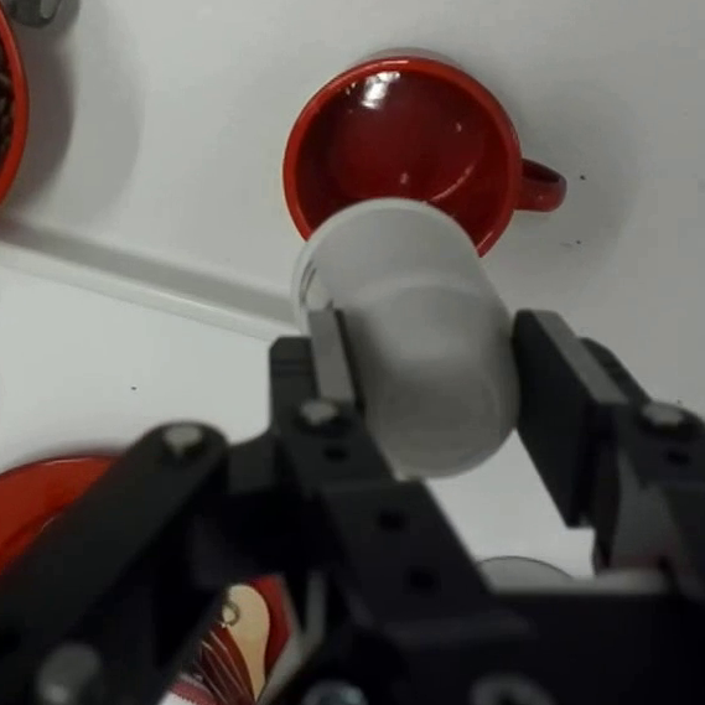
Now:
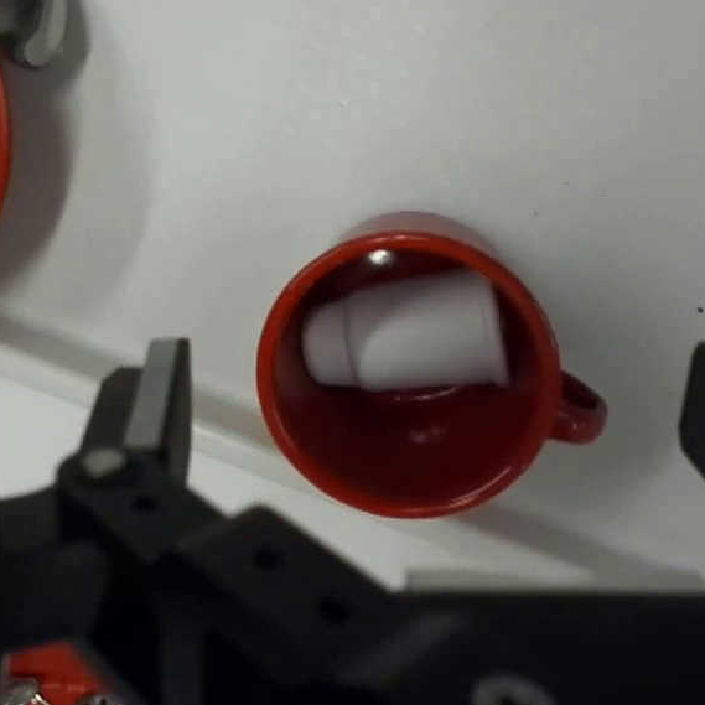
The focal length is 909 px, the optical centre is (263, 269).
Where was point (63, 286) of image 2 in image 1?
[77, 200]
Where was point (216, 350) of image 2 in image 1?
[205, 241]
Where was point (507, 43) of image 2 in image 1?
out of view
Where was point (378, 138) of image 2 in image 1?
[320, 60]
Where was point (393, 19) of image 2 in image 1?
out of view
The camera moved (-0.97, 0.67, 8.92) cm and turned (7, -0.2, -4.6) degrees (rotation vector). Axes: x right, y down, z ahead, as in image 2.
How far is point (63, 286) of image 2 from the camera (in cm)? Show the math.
In image 1: (77, 200)
Lens distortion: small
Without the rotation = (77, 200) rotated by (-7, 0.2, 4.6) degrees = (82, 297)
Shift in x = 82 - 63 = 19 px
Pixels from centre = 82 - 263 = -181 px
Depth = (focal length * move right - pixels from centre * move ahead) / shift = (909 * (-0.97) - (-181) * 8.92) / 19 = (-881.73 - (-1614.52)) / 19 = 732.79 / 19 = 38.6 cm
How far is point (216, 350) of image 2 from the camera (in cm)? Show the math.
In image 1: (205, 241)
Lens distortion: small
Without the rotation = (205, 241) rotated by (-7, 0.2, 4.6) degrees = (206, 348)
Shift in x = 206 - 216 = -10 px
Pixels from centre = 206 - 263 = -57 px
Depth = (focal length * move right - pixels from centre * move ahead) / shift = (909 * (-0.97) - (-57) * 8.92) / (-10) = (-881.73 - (-508.44)) / (-10) = -373.29 / (-10) = 37.3 cm
